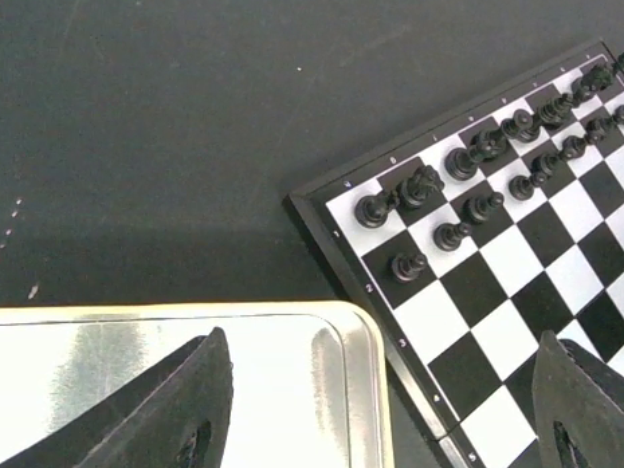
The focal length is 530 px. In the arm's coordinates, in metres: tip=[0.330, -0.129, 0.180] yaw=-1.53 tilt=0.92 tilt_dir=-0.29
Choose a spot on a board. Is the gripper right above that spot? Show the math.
Board: pixel (619, 260)
Where the gripper would land: (242, 388)
Error right in the image ≈ 0.223 m
Error up in the image ≈ 0.080 m
Image right, in the arm's axes = (cos(yaw), sin(yaw)) = (cos(-1.53), sin(-1.53)) = (0.041, -0.999)
Image up, in the arm's axes = (-sin(yaw), cos(yaw)) = (0.999, 0.041)
Move = error right × image right + error up × image up = 0.223 × (0.041, -0.999) + 0.080 × (0.999, 0.041) = (0.089, -0.219) m
New position = tip + move = (0.330, -0.129) + (0.089, -0.219) = (0.419, -0.348) m
Length of the move = √(0.089² + (-0.219)²) = 0.236 m
Lined up (within 0.02 m)? 0.236 ≥ 0.02, so no
